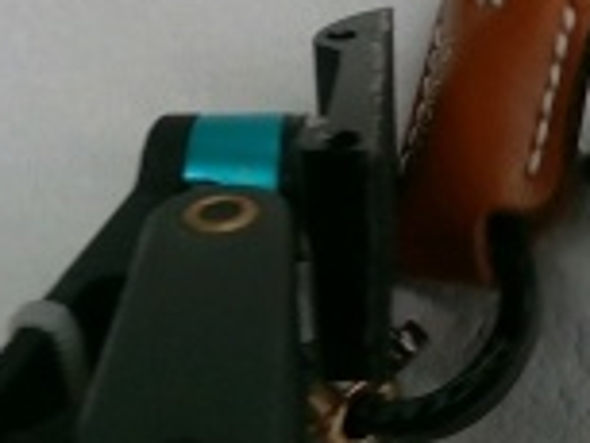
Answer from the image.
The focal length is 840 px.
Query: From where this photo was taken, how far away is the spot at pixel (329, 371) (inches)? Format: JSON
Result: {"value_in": 3.3}
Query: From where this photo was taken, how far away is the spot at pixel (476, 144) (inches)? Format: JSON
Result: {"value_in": 3.4}
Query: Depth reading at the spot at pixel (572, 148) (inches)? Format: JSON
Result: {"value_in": 3.6}
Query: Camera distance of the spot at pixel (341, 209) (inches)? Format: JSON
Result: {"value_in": 2.9}
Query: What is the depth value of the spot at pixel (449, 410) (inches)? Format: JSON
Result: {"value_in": 3.3}
